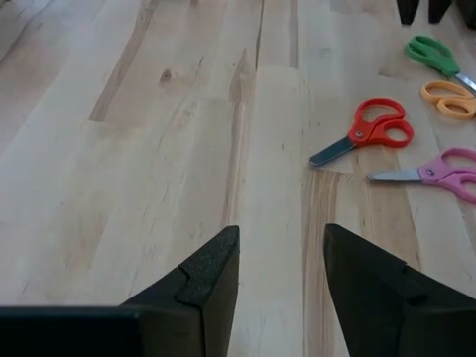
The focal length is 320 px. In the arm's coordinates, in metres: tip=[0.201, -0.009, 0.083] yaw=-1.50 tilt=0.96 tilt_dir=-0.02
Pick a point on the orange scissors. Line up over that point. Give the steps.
Orange scissors: pixel (461, 100)
Spot straight below the gripper: (249, 307)
Gap right in the image: about 0.215 m
Gap up in the image: about 0.206 m
Image right, in the arm's axes = (cos(yaw), sin(yaw)) = (cos(-1.50), sin(-1.50)) = (0.071, -0.997)
Image up, in the arm's axes = (-sin(yaw), cos(yaw)) = (0.997, 0.071)
Move = gap right * image right + gap up * image up = 0.215 * (0.071, -0.997) + 0.206 * (0.997, 0.071) = (0.221, -0.200) m
New position = tip + move = (0.201, -0.009) + (0.221, -0.200) = (0.422, -0.209) m
Length of the move = sqrt(0.221^2 + (-0.200)^2) = 0.298 m
Lined up already (within 0.02 m)? 0.298 >= 0.02, so no
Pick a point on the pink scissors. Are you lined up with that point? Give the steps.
Pink scissors: pixel (436, 174)
Spot straight below the gripper: (249, 307)
Gap right in the image: about 0.154 m
Gap up in the image: about 0.108 m
Image right, in the arm's axes = (cos(yaw), sin(yaw)) = (cos(-1.50), sin(-1.50)) = (0.071, -0.997)
Image up, in the arm's axes = (-sin(yaw), cos(yaw)) = (0.997, 0.071)
Move = gap right * image right + gap up * image up = 0.154 * (0.071, -0.997) + 0.108 * (0.997, 0.071) = (0.119, -0.146) m
New position = tip + move = (0.201, -0.009) + (0.119, -0.146) = (0.320, -0.155) m
Length of the move = sqrt(0.119^2 + (-0.146)^2) = 0.188 m
Lined up (within 0.02 m)? 0.188 >= 0.02, so no
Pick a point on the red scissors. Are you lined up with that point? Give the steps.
Red scissors: pixel (366, 134)
Spot straight below the gripper: (249, 307)
Gap right in the image: about 0.100 m
Gap up in the image: about 0.145 m
Image right, in the arm's axes = (cos(yaw), sin(yaw)) = (cos(-1.50), sin(-1.50)) = (0.071, -0.997)
Image up, in the arm's axes = (-sin(yaw), cos(yaw)) = (0.997, 0.071)
Move = gap right * image right + gap up * image up = 0.100 * (0.071, -0.997) + 0.145 * (0.997, 0.071) = (0.152, -0.089) m
New position = tip + move = (0.201, -0.009) + (0.152, -0.089) = (0.353, -0.098) m
Length of the move = sqrt(0.152^2 + (-0.089)^2) = 0.176 m
Lined up (within 0.02 m)? 0.176 >= 0.02, so no
